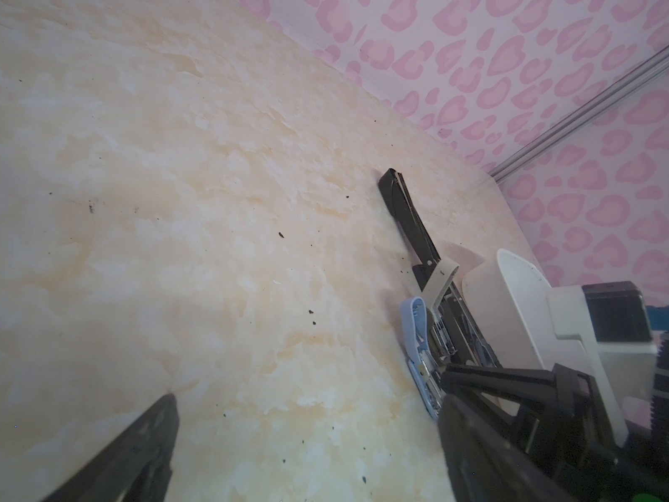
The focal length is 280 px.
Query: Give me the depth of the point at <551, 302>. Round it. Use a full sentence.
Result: From the viewpoint of this photo, the point at <551, 302> is 21 centimeters away.
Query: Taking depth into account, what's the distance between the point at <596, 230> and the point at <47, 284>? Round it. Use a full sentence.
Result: The point at <47, 284> lies at a distance from the point at <596, 230> of about 98 centimeters.
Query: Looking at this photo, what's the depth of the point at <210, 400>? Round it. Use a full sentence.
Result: From the look of it, the point at <210, 400> is 17 centimeters from the camera.
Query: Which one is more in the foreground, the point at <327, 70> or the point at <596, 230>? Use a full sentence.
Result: Comparing how far the point at <327, 70> and the point at <596, 230> are from the camera, the nearer is the point at <327, 70>.
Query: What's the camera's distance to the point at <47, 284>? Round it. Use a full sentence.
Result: The distance from the camera to the point at <47, 284> is 14 centimeters.
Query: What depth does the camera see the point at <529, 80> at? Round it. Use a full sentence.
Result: The point at <529, 80> lies at roughly 69 centimeters from the camera.
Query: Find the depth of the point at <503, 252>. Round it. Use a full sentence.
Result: The estimated depth of the point at <503, 252> from the camera is 42 centimeters.
